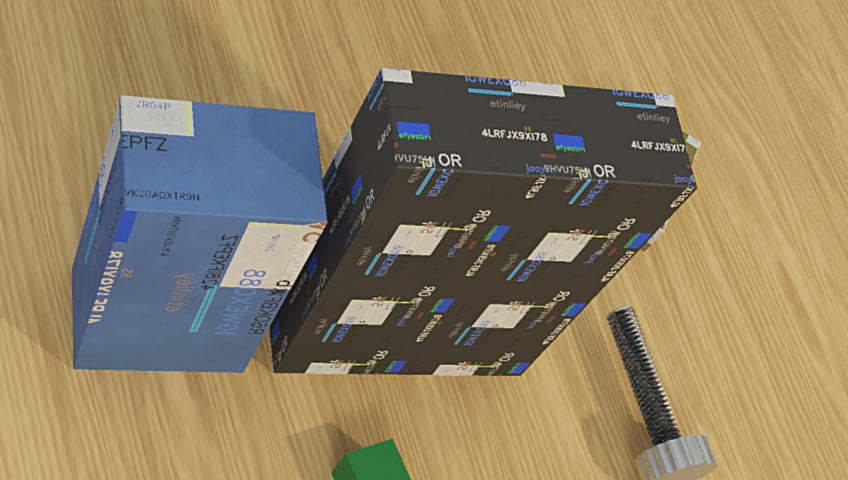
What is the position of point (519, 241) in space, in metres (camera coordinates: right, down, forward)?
(0.050, 0.001, 0.746)

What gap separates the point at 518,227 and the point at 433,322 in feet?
0.366

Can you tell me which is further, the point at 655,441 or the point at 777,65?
the point at 777,65

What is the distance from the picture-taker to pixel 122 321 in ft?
2.508

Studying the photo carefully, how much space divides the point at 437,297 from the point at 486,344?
7.9cm

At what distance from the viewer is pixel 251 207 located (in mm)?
688

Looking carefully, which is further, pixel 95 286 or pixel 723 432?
pixel 723 432

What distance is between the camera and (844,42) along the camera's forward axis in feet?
3.877

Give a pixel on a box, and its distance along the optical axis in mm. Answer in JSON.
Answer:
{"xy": [476, 223], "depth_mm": 722}

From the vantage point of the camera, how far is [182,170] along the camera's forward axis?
685 millimetres

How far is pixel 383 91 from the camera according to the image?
2.250 feet

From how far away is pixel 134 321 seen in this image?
76.6 centimetres

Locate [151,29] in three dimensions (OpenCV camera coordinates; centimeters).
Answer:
(-18.2, -14.1, 94.7)

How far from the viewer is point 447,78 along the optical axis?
2.298 feet

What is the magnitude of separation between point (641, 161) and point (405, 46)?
13.32 inches

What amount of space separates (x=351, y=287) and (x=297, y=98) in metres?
0.234

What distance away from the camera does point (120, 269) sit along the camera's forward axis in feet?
2.342

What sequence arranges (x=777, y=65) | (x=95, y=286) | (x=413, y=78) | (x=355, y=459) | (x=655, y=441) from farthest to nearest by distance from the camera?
(x=777, y=65)
(x=655, y=441)
(x=355, y=459)
(x=95, y=286)
(x=413, y=78)
